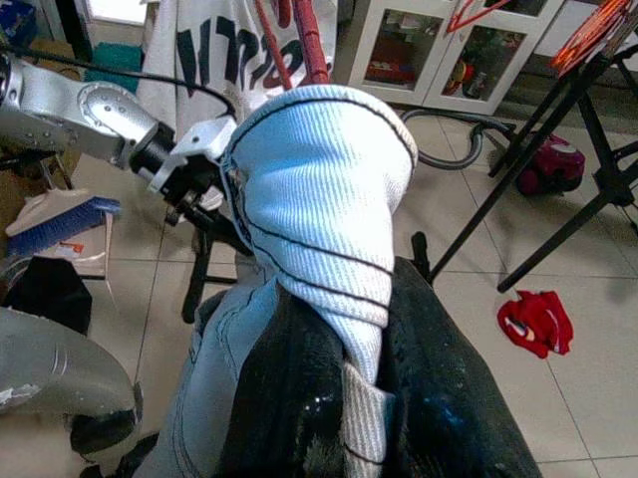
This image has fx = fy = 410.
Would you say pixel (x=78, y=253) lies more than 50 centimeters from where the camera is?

Yes

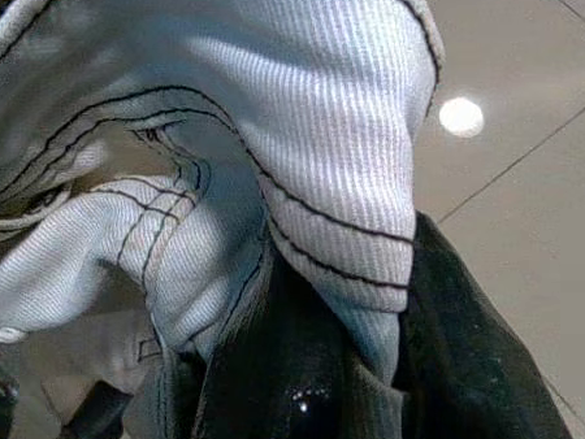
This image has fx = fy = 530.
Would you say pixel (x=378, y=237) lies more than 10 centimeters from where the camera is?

No

